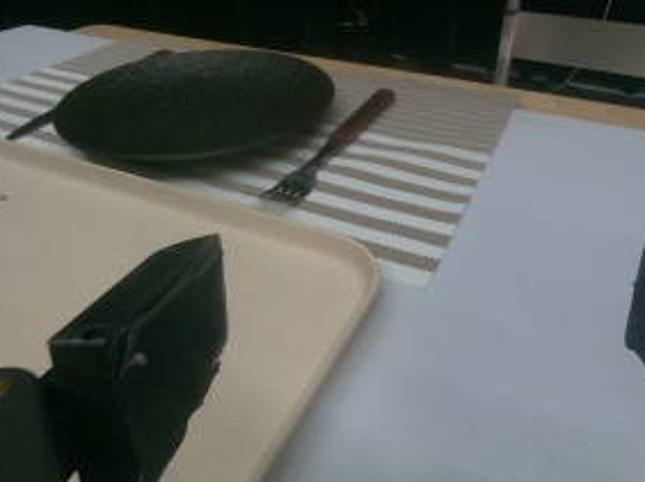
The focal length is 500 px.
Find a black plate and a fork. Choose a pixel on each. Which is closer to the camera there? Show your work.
Black plate: at (200, 103), depth ~ 40.8 cm
Fork: at (298, 183), depth ~ 32.5 cm
Comparison: 32.5 < 40.8
Closer to the camera: fork
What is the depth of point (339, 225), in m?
0.293
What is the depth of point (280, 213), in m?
0.301
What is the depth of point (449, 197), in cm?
31.7
